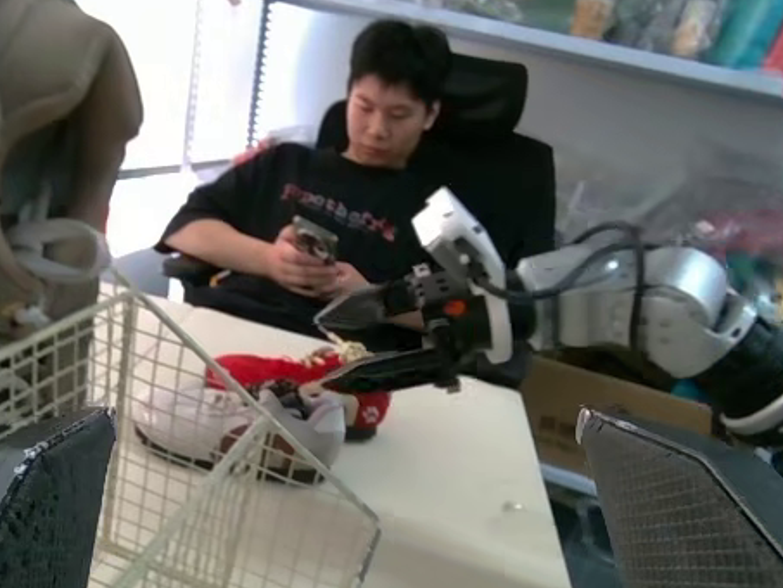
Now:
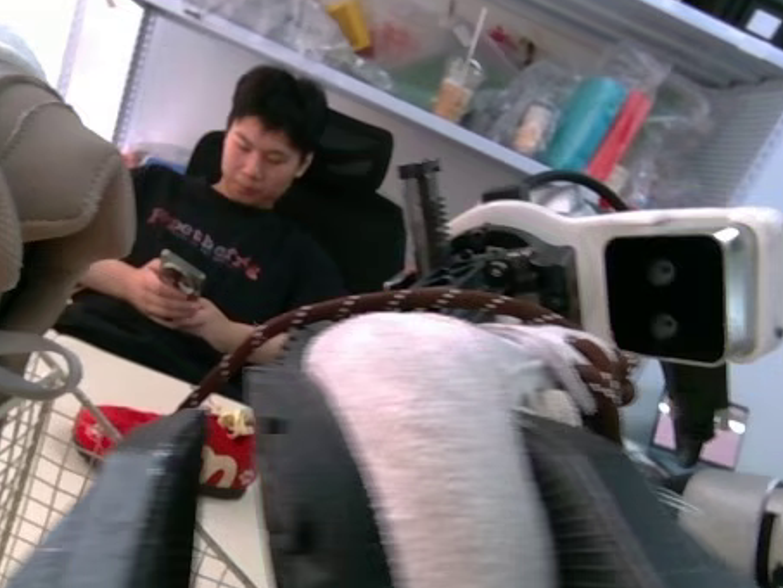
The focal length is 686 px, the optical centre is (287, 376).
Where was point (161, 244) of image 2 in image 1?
[294, 214]
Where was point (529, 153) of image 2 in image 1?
[691, 54]
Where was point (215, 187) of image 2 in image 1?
[344, 155]
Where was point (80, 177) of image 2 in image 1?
[73, 51]
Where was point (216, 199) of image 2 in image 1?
[347, 167]
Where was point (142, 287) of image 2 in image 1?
[279, 259]
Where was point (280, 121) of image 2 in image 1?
[400, 74]
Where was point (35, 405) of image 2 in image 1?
[116, 323]
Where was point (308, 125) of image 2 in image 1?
[430, 73]
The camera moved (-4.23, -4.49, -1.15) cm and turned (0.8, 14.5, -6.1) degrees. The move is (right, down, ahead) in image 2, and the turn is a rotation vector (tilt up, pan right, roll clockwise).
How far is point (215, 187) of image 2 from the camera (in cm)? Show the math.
Same point in image 1: (344, 155)
Lens distortion: small
Corrected for the turn = (344, 155) rotated by (-0.8, -14.5, 6.1) degrees = (193, 162)
Disparity in y = 162 - 187 = -25 px
Pixels from centre = 162 - 376 = -214 px
Depth = (focal length · move down - pixels from centre · move ahead) / disparity = (686 · (-4.49) - (-214) · (-1.15)) / (-25) = (-3080.14 - 246.1) / (-25) = -3326.24 / (-25) = 133.0 cm
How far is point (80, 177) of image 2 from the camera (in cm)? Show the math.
Same point in image 1: (73, 51)
Lens distortion: small
Corrected for the turn = (73, 51) rotated by (-0.8, -14.5, 6.1) degrees = (-94, -7)
Disparity in y = -7 - 177 = -184 px
Pixels from centre = -7 - 376 = -383 px
Depth = (focal length · move down - pixels from centre · move ahead) / disparity = (686 · (-4.49) - (-383) · (-1.15)) / (-184) = (-3080.14 - 440.45) / (-184) = -3520.59 / (-184) = 19.1 cm
